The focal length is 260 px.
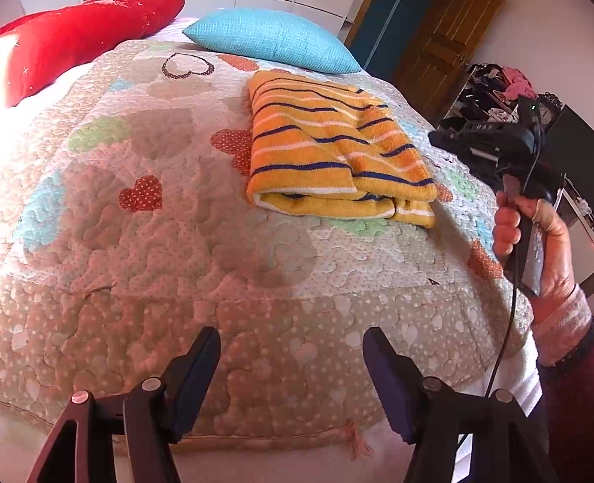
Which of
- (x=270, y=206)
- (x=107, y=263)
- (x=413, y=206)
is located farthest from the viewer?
(x=413, y=206)

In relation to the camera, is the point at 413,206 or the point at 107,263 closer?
the point at 107,263

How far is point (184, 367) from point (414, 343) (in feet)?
0.568

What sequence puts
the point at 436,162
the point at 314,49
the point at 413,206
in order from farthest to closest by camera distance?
the point at 314,49 → the point at 436,162 → the point at 413,206

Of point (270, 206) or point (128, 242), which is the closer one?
point (128, 242)

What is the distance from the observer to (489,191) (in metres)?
0.457

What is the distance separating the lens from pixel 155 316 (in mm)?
136

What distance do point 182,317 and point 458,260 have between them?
0.941ft

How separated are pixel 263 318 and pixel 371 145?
193mm

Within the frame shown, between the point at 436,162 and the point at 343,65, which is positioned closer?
the point at 436,162

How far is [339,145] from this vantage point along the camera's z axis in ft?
0.715

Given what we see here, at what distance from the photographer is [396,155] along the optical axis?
24.3 centimetres

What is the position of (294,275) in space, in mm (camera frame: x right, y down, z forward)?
(-2, 24, 184)

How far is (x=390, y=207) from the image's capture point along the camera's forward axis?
0.800 feet

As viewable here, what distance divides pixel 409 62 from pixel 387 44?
0.350 m

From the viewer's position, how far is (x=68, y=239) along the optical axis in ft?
0.471

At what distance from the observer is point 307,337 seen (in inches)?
6.22

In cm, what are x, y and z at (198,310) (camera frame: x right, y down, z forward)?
(-6.0, 4.1, 14.7)

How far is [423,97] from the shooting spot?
227.7 cm

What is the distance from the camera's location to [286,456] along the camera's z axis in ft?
0.360

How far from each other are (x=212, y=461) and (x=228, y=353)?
6.5 cm

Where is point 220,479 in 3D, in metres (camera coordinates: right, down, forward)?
(-0.040, 0.123, 0.091)

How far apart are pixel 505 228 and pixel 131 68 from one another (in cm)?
61.2
